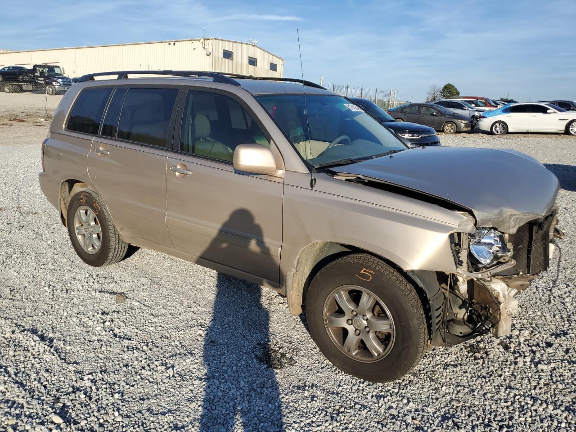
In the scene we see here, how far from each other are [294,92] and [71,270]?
3.04m

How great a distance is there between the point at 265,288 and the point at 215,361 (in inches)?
48.9

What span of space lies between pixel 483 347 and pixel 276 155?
85.2 inches

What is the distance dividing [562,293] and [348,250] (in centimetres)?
252

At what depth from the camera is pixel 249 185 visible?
132 inches

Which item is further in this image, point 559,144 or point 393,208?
point 559,144

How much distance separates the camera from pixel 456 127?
67.4ft

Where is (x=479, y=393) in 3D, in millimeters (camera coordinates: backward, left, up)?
(-2910, -1257, -1168)

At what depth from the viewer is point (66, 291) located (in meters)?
4.28

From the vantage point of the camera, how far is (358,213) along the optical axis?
2807 mm

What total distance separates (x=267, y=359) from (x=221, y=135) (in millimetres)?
1824

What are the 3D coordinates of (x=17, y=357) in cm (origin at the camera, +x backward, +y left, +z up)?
(-324, 198, -104)

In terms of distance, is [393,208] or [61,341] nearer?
[393,208]

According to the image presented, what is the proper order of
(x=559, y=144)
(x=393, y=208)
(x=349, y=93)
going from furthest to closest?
(x=349, y=93)
(x=559, y=144)
(x=393, y=208)

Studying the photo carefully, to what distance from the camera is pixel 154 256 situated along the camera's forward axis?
5.23m

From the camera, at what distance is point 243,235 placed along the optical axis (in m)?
3.45

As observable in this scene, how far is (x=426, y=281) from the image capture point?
273 centimetres

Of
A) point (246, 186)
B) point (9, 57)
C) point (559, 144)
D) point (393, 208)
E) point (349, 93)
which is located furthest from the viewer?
point (9, 57)

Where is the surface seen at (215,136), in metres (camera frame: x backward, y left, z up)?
(-3.71, 0.61, 0.67)

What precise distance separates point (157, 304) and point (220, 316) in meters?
0.65

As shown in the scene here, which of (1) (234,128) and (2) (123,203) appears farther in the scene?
(2) (123,203)

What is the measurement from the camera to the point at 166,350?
3363 mm

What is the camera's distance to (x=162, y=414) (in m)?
2.71
